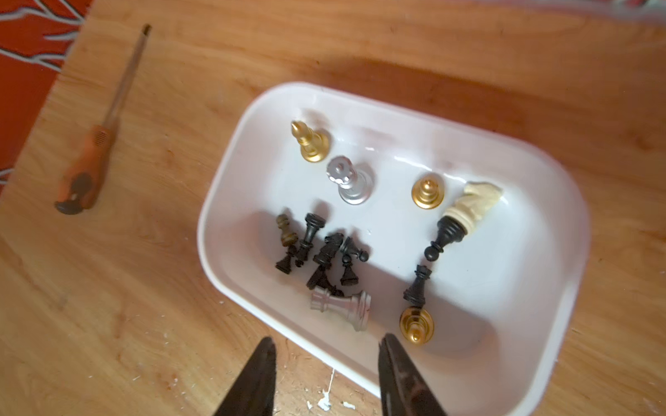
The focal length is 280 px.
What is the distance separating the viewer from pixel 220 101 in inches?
12.98

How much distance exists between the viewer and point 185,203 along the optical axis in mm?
322

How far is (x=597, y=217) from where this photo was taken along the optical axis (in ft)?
0.683

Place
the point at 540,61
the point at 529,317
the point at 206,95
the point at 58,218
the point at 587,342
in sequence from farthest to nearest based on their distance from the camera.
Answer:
the point at 58,218, the point at 206,95, the point at 540,61, the point at 587,342, the point at 529,317

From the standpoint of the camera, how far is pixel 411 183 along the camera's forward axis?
0.247m

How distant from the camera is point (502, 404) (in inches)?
6.47

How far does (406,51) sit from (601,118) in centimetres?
16.5

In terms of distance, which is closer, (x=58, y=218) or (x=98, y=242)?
(x=98, y=242)

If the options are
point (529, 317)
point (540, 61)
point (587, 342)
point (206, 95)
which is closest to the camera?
point (529, 317)

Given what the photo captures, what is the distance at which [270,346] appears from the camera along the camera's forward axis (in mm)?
91

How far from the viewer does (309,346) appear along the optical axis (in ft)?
0.622

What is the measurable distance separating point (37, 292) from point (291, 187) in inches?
14.99

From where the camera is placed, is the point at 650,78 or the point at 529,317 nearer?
the point at 529,317

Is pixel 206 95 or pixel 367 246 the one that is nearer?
pixel 367 246

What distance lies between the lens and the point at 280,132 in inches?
10.55

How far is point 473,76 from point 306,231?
19.9cm

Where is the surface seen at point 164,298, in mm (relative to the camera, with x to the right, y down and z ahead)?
(-185, 92, 311)

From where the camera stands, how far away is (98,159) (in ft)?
1.180

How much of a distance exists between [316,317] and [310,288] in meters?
0.024

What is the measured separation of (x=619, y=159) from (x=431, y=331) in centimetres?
18.4

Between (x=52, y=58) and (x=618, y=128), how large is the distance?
765 mm

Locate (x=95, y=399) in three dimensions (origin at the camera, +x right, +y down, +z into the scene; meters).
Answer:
(-0.262, 0.196, 0.317)

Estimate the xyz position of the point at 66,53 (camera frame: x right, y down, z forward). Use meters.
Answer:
(-0.473, -0.256, 0.475)
